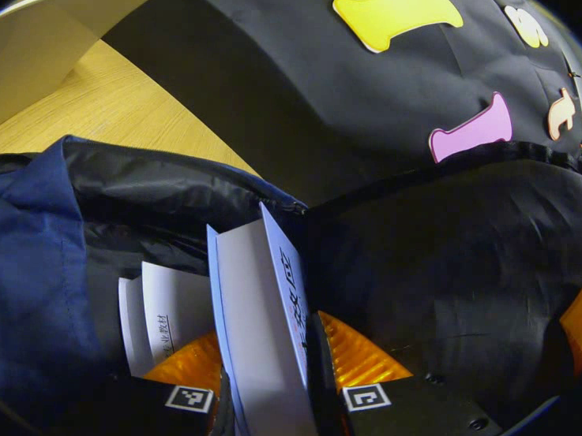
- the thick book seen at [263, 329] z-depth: 10.4cm
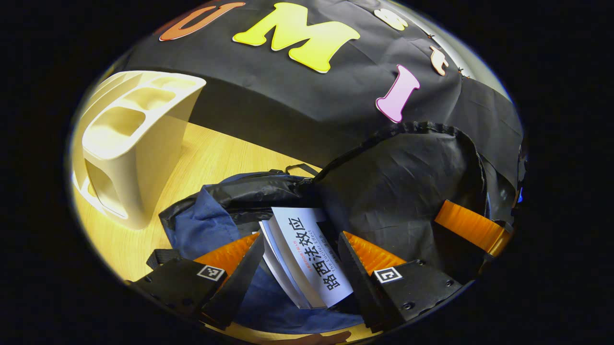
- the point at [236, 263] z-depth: 8.1cm
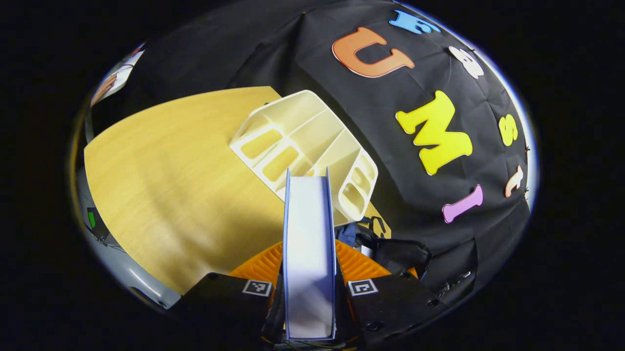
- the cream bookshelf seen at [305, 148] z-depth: 48.9cm
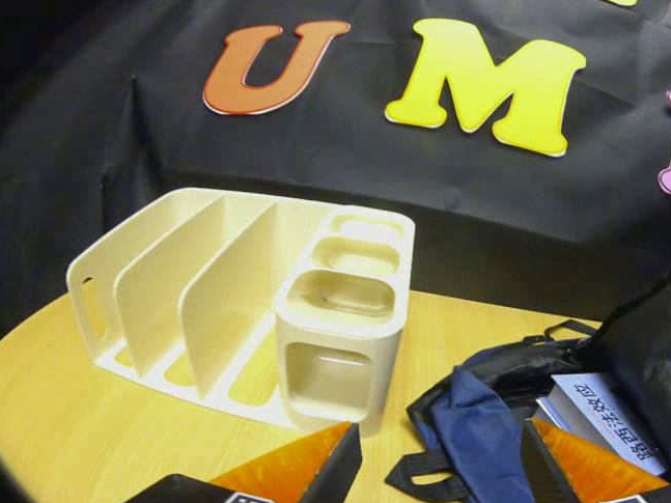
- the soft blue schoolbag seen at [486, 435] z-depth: 22.1cm
